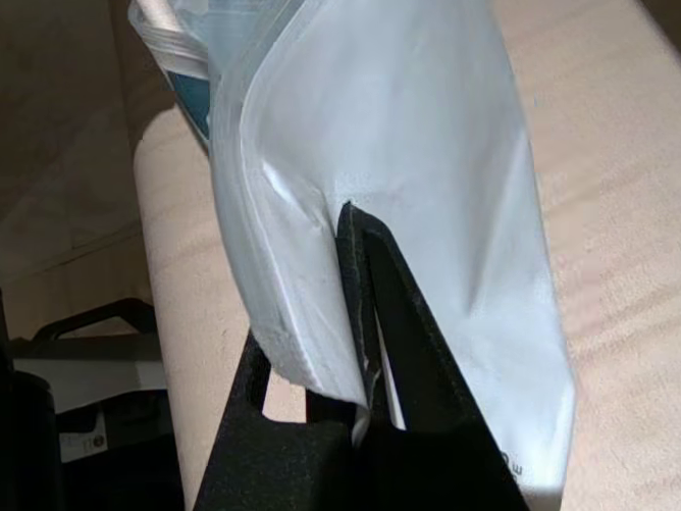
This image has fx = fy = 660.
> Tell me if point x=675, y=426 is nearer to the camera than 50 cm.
yes
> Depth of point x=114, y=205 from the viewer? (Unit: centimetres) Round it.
About 122 cm.
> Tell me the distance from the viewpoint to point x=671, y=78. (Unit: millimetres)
Estimated at 245 mm.
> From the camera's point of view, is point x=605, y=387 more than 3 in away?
yes
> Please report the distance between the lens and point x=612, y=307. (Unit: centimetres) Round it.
It's about 21 cm away.
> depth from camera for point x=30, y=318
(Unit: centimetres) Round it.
Approximately 115 cm.
